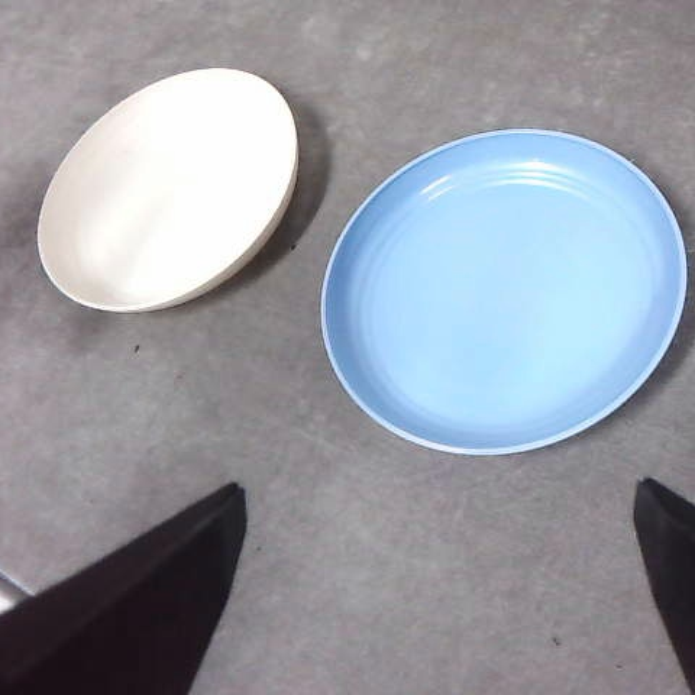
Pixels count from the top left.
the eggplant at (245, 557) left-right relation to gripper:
not found
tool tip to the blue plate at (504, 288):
0.260 m
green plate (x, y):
not in the image
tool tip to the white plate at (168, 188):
0.432 m
